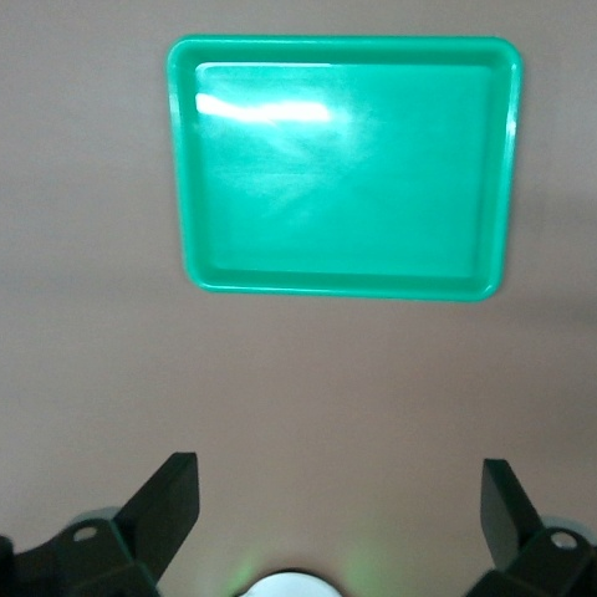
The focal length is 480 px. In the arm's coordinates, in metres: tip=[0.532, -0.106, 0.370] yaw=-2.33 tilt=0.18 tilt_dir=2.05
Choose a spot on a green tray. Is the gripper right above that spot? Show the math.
Green tray: at (346, 162)
Spot straight below the gripper: (381, 272)
Error right in the picture ≈ -0.034 m
Error up in the picture ≈ 0.118 m
Picture right, in the arm's axes = (cos(yaw), sin(yaw)) = (cos(-2.33), sin(-2.33)) = (-0.688, -0.725)
Picture up, in the arm's axes = (-sin(yaw), cos(yaw)) = (0.725, -0.688)
Move = error right × picture right + error up × picture up = -0.034 × (-0.688, -0.725) + 0.118 × (0.725, -0.688) = (0.109, -0.057) m
Goal = tip + move = (0.532, -0.106) + (0.109, -0.057) = (0.641, -0.163) m
Distance to move = √(0.109² + (-0.057)²) = 0.123 m
Lined up (within 0.02 m)? 0.123 ≥ 0.02, so no
